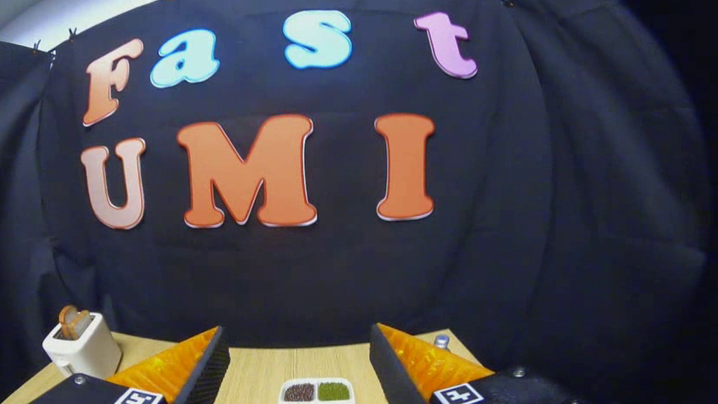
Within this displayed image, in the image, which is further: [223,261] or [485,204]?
[485,204]

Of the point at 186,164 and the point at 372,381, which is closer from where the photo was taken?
the point at 372,381

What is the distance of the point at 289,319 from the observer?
2.368 ft

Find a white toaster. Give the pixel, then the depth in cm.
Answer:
[82,348], 27.9 cm

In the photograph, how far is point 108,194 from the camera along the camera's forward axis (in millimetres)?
600

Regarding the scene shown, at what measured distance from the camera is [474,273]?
2.581ft

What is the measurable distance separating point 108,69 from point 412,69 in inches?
36.57

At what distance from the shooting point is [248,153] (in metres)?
0.643

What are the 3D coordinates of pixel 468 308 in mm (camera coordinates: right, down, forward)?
(366, 373, 804)

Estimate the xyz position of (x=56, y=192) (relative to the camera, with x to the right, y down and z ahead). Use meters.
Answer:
(-0.989, -0.055, 0.541)

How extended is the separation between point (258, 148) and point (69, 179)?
69.6 cm

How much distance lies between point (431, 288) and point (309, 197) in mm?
455

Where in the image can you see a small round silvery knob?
(442,340)

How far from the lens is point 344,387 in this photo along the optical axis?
0.467 metres

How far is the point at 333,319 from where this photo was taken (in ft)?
2.425

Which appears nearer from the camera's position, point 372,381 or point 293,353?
point 372,381

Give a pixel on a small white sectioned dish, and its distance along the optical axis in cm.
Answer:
(318,403), 41.2 cm

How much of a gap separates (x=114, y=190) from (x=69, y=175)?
243mm

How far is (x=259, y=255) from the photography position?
686 mm

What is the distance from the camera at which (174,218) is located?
2.103 feet
